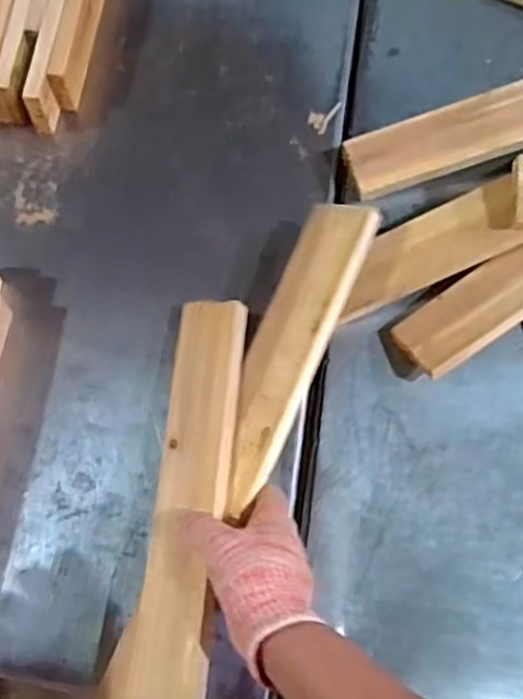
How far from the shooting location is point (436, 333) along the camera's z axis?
631 millimetres

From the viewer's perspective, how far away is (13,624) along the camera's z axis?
57.0 cm

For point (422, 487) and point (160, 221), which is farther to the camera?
point (160, 221)

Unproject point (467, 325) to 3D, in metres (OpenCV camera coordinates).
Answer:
(0.178, -0.019, 0.632)

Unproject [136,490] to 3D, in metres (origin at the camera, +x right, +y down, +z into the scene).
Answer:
(-0.116, 0.131, 0.609)

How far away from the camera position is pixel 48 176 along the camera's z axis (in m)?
0.716

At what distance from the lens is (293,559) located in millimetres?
493

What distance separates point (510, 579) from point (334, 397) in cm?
21.2

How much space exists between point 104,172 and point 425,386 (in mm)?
398

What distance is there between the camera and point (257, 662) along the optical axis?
44.3cm

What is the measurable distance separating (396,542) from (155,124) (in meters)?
0.498

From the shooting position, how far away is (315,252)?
630 millimetres

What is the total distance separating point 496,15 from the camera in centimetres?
80.0

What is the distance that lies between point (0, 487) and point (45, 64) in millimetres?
431

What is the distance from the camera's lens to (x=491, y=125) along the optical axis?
27.65 inches

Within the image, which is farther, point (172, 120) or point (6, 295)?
point (172, 120)

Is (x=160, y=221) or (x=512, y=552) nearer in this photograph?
(x=512, y=552)

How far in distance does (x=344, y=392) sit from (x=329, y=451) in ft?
0.186

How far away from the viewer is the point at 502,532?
0.610 m

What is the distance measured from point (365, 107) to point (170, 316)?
0.985ft

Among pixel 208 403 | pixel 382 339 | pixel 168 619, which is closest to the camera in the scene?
pixel 168 619

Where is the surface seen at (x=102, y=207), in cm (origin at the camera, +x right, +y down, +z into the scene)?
(-17.0, -14.9, 71.1)

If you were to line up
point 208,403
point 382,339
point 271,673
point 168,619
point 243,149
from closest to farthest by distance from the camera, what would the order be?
point 271,673 → point 168,619 → point 208,403 → point 382,339 → point 243,149
